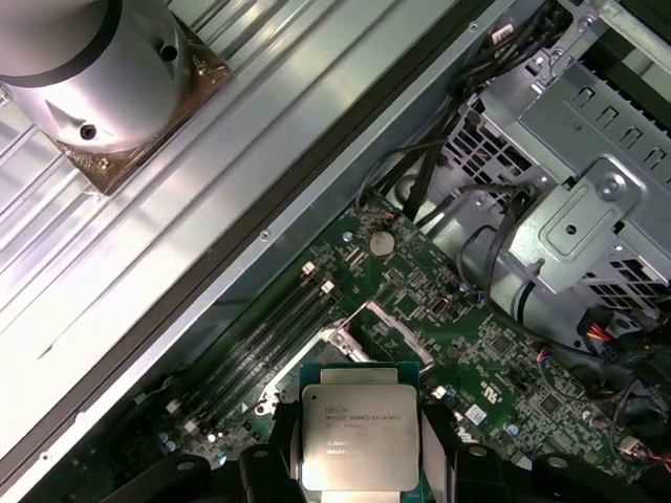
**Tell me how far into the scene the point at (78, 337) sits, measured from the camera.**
35.8 centimeters

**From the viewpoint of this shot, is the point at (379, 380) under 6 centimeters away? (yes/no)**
no

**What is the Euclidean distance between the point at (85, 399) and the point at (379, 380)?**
13.0 centimeters

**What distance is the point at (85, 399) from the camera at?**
18.1 centimeters

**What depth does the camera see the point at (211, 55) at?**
36.5 centimeters

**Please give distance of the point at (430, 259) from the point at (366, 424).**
20.6 centimeters

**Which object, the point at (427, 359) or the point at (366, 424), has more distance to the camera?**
the point at (427, 359)

